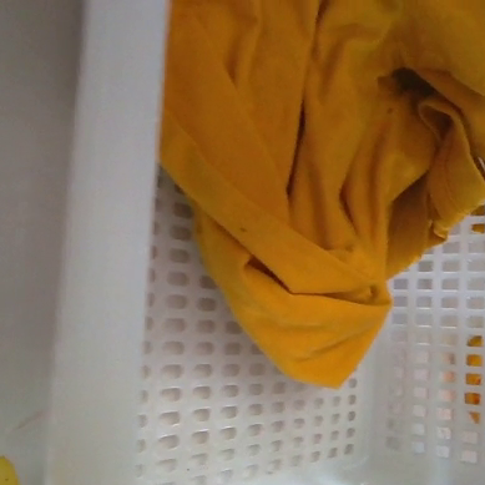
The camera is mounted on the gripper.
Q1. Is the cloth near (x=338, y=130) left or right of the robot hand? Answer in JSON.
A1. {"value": "right"}

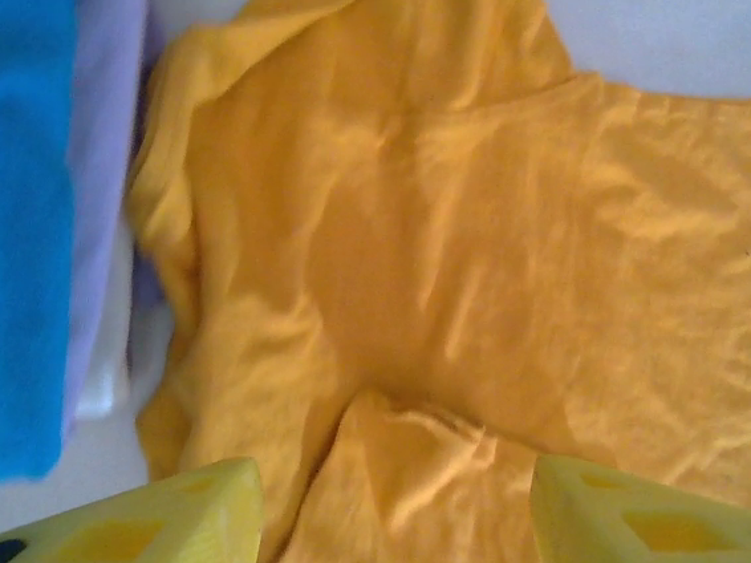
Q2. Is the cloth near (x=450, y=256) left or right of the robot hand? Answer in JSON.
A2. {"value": "right"}

